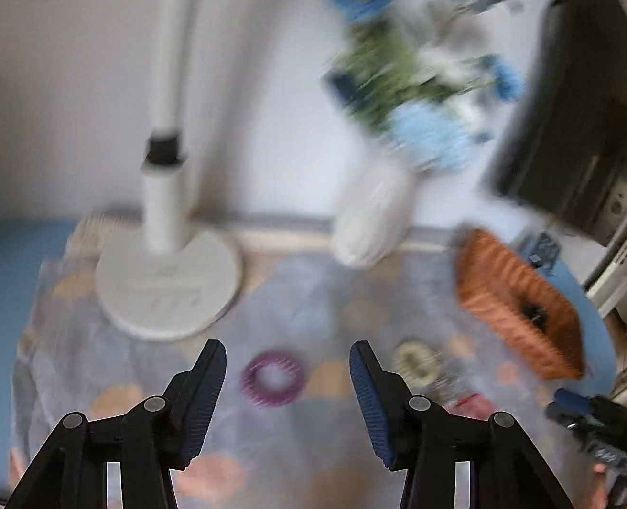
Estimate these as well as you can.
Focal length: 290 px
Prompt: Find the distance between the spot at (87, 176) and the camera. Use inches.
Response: 11.4in, roughly.

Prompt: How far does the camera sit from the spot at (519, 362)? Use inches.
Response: I'd estimate 13.7in.

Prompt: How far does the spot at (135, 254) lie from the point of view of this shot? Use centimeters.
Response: It's about 27.7cm away.

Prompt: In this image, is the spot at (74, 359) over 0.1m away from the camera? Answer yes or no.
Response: Yes.

